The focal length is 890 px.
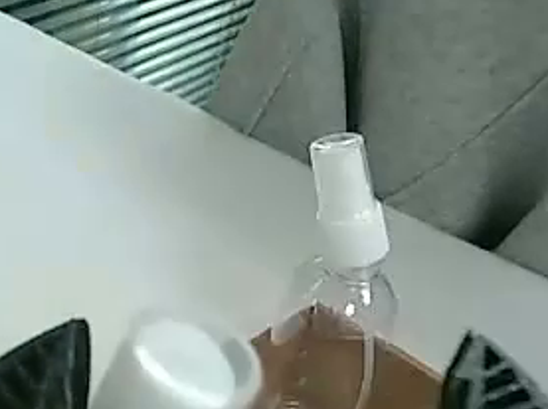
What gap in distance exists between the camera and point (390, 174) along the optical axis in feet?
1.832

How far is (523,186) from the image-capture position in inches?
20.35

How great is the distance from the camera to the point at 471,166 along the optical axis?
0.529 meters

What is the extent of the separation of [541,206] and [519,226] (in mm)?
19

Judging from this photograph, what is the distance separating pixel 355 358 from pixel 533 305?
7.48 inches

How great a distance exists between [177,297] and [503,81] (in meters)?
0.210

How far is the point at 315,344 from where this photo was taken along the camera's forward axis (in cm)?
35.2

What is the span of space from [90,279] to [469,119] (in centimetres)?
23.0

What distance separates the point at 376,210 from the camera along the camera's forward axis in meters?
0.304

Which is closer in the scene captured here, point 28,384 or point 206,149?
point 28,384

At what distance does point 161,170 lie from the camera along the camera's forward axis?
1.780 ft

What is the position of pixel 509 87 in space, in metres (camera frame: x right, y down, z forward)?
(0.124, -0.062, 0.496)

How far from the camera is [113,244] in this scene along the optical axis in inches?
18.65

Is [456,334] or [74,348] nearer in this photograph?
[74,348]

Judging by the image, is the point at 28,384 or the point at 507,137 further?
the point at 507,137

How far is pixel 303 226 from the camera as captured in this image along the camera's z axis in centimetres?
52.3

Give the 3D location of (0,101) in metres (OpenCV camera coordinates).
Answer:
(-0.180, -0.068, 0.573)

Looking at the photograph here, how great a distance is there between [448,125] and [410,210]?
62 mm

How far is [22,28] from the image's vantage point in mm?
668

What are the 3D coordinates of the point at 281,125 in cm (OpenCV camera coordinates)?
(0.5, -5.1, 57.8)

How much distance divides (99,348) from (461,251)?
228 millimetres
